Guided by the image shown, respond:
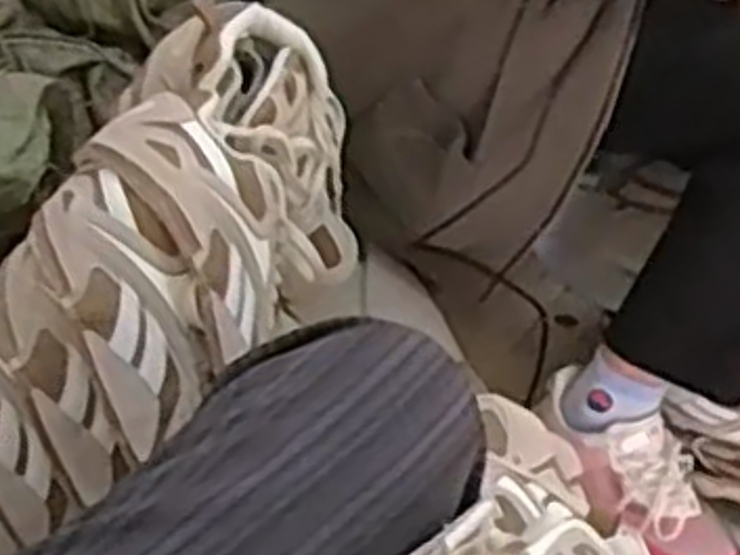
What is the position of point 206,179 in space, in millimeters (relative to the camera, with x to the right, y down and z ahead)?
(-94, -57, 735)

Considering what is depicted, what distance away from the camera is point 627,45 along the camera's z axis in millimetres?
974

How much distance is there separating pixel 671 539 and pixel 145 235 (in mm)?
555

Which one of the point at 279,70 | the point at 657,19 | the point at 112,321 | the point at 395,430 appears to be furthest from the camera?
the point at 657,19

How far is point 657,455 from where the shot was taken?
3.491 feet

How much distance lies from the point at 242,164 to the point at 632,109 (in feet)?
1.338

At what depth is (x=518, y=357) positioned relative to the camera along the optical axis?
1261mm

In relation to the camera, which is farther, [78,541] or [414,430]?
[414,430]

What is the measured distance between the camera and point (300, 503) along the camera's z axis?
55.0cm

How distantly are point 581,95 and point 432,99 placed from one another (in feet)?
0.445

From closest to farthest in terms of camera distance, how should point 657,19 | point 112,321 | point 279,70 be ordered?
point 112,321, point 279,70, point 657,19

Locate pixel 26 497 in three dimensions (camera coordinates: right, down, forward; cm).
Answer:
(-19.4, 12.4, 72.6)

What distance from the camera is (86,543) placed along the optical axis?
0.525 meters

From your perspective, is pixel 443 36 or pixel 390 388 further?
pixel 443 36

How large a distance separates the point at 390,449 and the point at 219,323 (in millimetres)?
184

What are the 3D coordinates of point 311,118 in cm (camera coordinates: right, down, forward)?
(-4.1, -11.0, 88.3)

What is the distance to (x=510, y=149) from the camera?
1007mm

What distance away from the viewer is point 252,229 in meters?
0.762

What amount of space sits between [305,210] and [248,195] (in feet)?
0.430

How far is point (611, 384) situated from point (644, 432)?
4.8 centimetres

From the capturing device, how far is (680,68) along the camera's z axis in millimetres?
1005

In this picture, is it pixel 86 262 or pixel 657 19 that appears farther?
pixel 657 19

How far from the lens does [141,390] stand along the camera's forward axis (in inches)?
28.01
